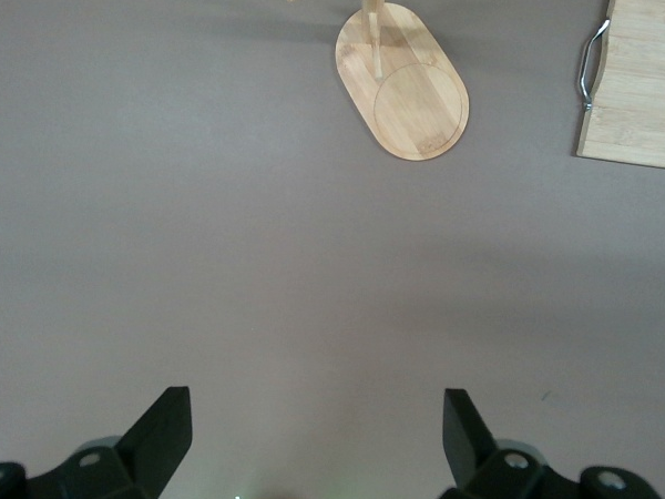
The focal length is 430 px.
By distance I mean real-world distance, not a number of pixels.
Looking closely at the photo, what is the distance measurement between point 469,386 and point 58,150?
0.70m

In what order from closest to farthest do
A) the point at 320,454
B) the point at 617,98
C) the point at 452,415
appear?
the point at 452,415, the point at 617,98, the point at 320,454

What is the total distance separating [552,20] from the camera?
565mm

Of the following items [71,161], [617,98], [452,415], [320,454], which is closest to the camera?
[452,415]

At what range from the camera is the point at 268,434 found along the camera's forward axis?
68.1 cm

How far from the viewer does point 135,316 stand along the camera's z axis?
661 millimetres

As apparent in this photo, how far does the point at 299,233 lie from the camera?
62.8 centimetres

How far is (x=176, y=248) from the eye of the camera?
0.64m

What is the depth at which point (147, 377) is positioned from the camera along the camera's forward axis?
2.218 ft

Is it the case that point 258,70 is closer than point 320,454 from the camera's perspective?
Yes

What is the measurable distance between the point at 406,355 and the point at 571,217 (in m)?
0.31

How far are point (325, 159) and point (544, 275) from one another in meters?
0.36

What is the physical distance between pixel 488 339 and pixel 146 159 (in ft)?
1.86

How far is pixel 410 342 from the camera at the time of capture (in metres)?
0.65

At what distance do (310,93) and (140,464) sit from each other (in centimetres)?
55.2

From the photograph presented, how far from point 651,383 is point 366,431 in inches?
17.41

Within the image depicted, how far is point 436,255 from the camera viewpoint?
623 mm

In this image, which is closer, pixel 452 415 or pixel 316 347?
pixel 452 415

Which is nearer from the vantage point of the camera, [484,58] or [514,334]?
[484,58]

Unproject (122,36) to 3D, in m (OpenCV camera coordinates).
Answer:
(-0.290, -0.295, 0.598)

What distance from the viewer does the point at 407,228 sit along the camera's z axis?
619 millimetres

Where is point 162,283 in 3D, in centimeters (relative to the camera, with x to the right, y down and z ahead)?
(-25.6, 5.1, 65.1)

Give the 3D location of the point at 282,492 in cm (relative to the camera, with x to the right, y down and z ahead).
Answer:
(-8.2, 39.6, 69.6)
